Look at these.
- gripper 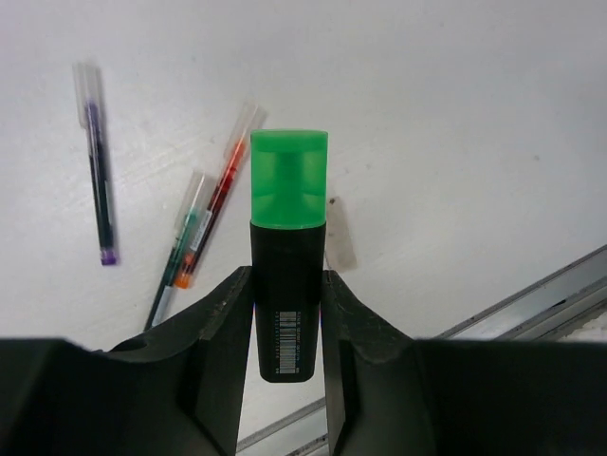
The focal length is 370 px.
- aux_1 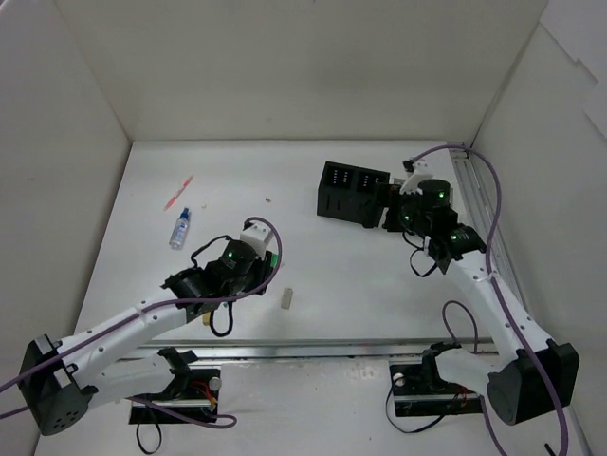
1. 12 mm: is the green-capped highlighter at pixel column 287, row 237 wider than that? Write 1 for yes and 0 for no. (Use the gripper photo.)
1
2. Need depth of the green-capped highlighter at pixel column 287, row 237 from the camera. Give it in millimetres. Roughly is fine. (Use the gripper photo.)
In camera coordinates, the green-capped highlighter at pixel column 287, row 237 has a depth of 126 mm.
